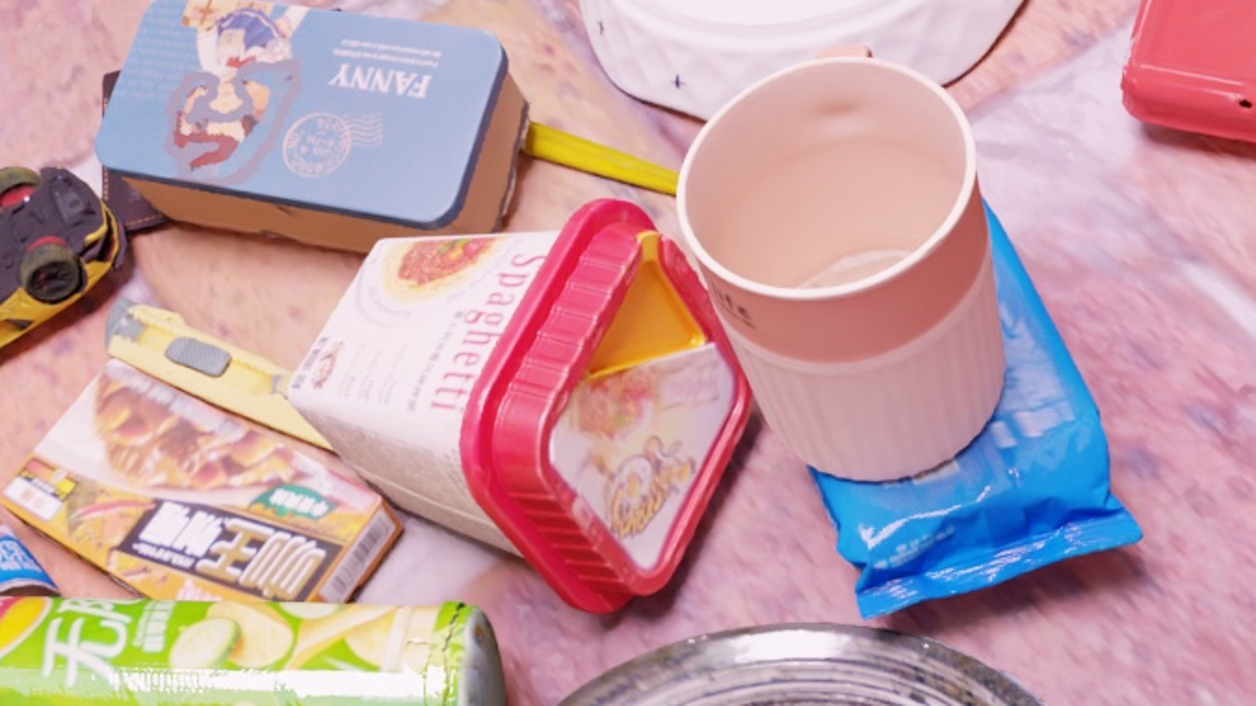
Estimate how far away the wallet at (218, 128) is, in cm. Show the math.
Endpoints: (255, 1), (153, 230)
Real size ≈ 11.4 cm
Apparent size = √((255 − 153)² + (230 − 1)²) = 251 px
Focal length ≈ 1700 px
Depth = focal length × real size ÷ apparent size = 1700 × 11.4 ÷ 251 = 77.2 cm
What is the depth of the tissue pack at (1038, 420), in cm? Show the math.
Endpoints: (987, 207), (1107, 551)
Real size ≈ 12.2 cm
Apparent size = √((1107 − 987)² + (551 − 207)²) = 364 px
Depth = focal length × real size ÷ apparent size = 1700 × 12.2 ÷ 364 = 57.0 cm
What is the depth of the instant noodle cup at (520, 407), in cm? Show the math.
Endpoints: (361, 264), (725, 472)
Real size ≈ 14.6 cm
Apparent size = √((725 − 361)² + (472 − 264)²) = 419 px
Depth = focal length × real size ÷ apparent size = 1700 × 14.6 ÷ 419 = 59.2 cm
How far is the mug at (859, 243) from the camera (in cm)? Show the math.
Endpoints: (840, 57), (840, 478)
Real size ≈ 12.7 cm
Apparent size = 478 − 57 = 421 px
Depth = focal length × real size ÷ apparent size = 1700 × 12.7 ÷ 421 = 51.3 cm
